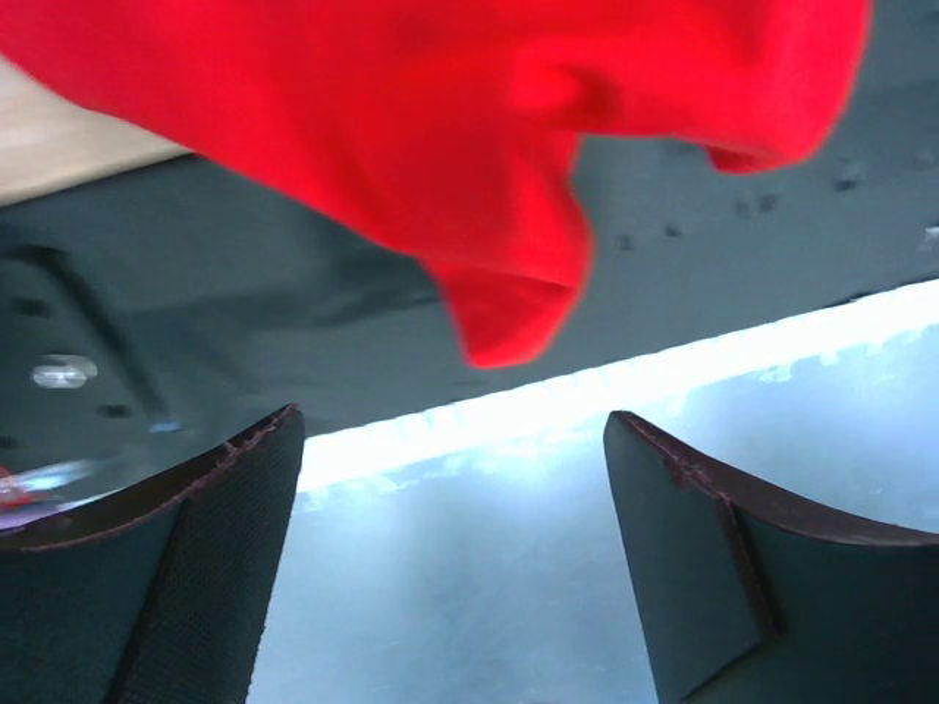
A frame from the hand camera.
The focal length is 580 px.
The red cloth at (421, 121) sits 8 cm from the gripper's fingertips.
